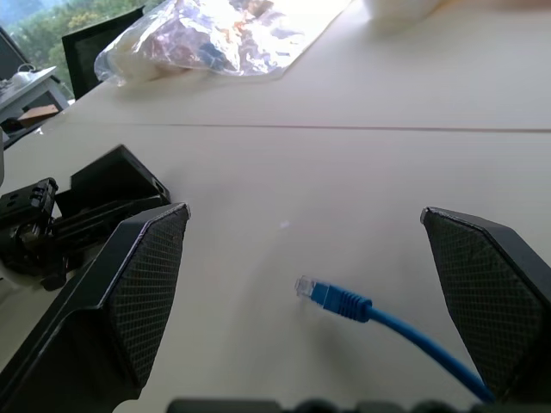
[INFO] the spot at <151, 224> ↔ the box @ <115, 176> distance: 18.3 cm
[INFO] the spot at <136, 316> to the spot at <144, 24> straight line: 51.7 cm
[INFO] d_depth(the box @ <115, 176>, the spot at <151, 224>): 16.1 cm
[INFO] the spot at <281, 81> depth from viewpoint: 35.6 cm
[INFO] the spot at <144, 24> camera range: 47.4 cm
